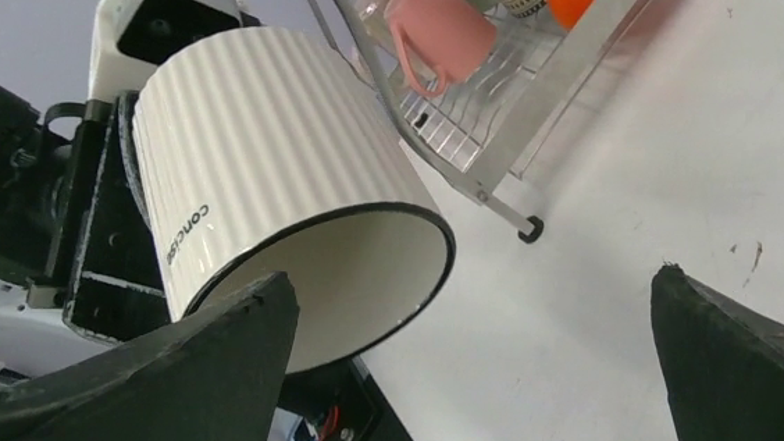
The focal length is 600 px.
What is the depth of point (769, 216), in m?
0.336
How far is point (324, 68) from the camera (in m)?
0.200
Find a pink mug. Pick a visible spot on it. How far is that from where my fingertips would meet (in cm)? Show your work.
Where the fingertips would meet: pixel (472, 280), depth ≈ 14.9 cm
Pink mug: pixel (441, 28), depth ≈ 61.8 cm
Forward = object depth - fingertip depth = 61.8 - 14.9 = 46.9 cm
Right of the fingertips ≈ -3.6 cm
Down from the fingertips ≈ -20.3 cm
Distance = √(forward² + right² + down²) = √(46.9² + (-3.6)² + (-20.3)²) = 51.2 cm
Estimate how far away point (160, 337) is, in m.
0.099
